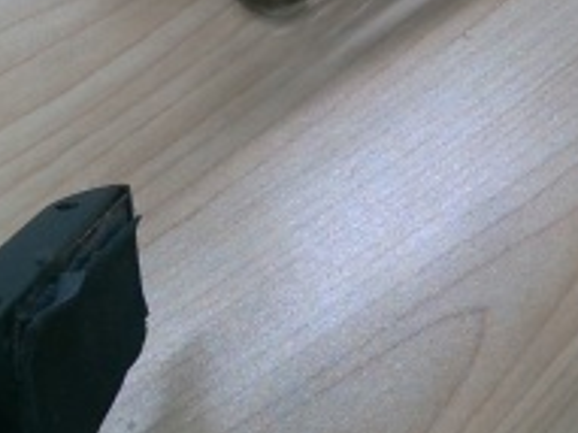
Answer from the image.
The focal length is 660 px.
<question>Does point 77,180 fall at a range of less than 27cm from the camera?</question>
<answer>Yes</answer>
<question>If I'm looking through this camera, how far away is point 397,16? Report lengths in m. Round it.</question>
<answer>0.17m, roughly.</answer>
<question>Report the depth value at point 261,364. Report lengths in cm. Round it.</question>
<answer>Point 261,364 sits about 13cm away.</answer>
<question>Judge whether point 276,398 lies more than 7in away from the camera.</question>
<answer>No</answer>
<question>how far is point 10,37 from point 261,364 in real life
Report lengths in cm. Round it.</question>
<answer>Roughly 10cm.</answer>
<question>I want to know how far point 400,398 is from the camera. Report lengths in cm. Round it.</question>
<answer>Roughly 12cm.</answer>
